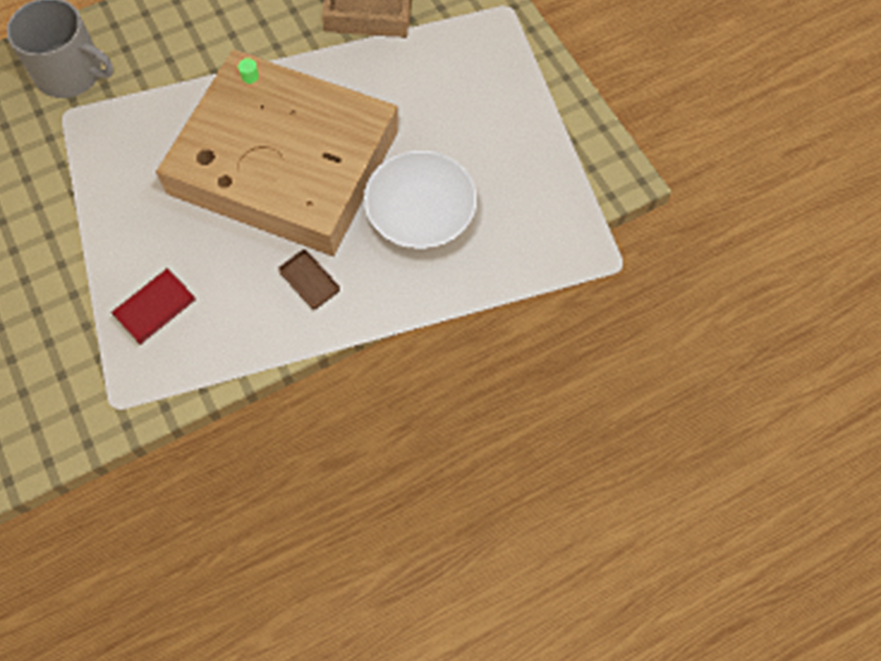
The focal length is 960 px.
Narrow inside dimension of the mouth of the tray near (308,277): 0.04 metres
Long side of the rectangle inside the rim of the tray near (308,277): 0.06 metres
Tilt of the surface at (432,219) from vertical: 88°
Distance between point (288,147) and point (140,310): 0.25 metres
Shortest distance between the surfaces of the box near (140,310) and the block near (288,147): 0.09 metres
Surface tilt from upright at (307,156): 90°
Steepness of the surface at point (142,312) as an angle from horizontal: 0°
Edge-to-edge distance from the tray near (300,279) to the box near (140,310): 0.10 metres
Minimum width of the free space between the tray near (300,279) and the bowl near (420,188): 0.07 metres
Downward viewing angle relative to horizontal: 67°
